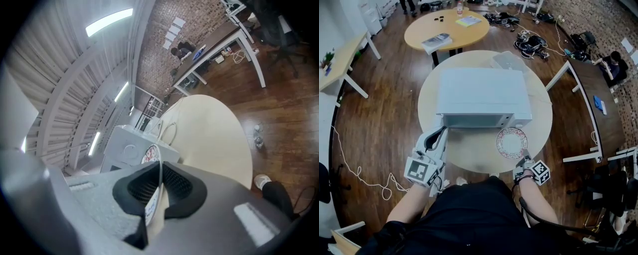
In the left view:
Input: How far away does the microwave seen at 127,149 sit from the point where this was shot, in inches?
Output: I'd estimate 7.8 in.
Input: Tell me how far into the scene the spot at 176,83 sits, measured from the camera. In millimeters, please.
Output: I'd estimate 1106 mm.
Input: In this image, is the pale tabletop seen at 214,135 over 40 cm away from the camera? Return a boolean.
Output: false
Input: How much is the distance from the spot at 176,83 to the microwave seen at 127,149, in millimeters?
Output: Best guess: 1219 mm.
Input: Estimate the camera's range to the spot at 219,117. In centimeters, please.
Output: Around 20.7 cm.
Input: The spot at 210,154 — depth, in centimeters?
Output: I'd say 18.6 cm.
